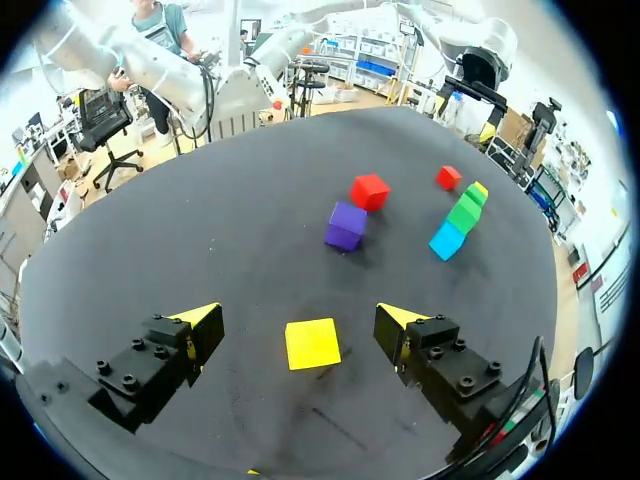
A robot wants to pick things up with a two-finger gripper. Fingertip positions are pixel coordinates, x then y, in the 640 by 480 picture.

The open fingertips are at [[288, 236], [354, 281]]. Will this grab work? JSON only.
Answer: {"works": false, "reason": "misses"}

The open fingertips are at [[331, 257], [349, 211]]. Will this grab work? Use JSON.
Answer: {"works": true}

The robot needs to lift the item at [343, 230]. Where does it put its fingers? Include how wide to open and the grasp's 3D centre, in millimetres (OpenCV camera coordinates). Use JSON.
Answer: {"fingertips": [[317, 224], [368, 241]], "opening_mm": 52, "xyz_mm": [34, 0, 199]}

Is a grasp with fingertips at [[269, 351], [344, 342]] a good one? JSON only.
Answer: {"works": true}

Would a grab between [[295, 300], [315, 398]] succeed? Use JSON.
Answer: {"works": true}

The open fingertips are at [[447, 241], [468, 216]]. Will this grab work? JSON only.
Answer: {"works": true}

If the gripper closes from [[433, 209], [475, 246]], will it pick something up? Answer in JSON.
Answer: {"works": true}

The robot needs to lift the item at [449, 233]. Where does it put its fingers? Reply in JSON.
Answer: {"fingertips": [[438, 212], [471, 241]]}

